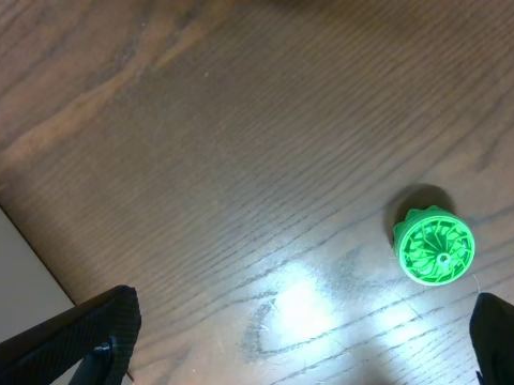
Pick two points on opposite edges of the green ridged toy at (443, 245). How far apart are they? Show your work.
True span ~ 5.3 cm
Endpoints: (393, 245), (474, 245)
Span in the image = 474 - 393 = 81 px
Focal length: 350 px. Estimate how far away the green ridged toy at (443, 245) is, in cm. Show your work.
Distance = focal length * true span / span in the image = 350 * 5.3 / 81 = 22.9 cm
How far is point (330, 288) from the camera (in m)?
0.27
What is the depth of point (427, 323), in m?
0.27
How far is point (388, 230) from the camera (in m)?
0.25
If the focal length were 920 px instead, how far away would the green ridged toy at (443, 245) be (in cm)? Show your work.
Distance = focal length * true span / span in the image = 920 * 5.3 / 81 = 60.2 cm
